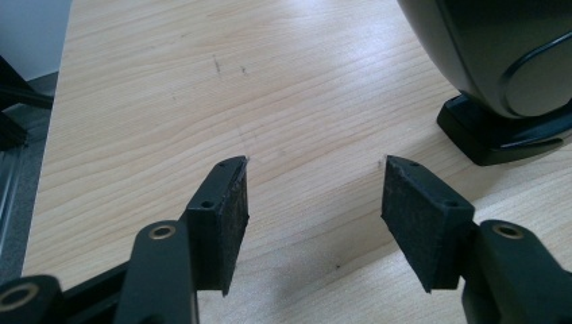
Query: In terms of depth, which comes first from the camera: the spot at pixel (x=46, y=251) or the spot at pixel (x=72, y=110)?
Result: The spot at pixel (x=46, y=251)
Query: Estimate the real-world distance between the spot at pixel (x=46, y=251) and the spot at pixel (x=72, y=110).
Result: About 135 mm
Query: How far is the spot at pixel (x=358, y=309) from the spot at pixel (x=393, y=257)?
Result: About 31 mm
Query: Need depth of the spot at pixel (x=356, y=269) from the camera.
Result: About 145 mm
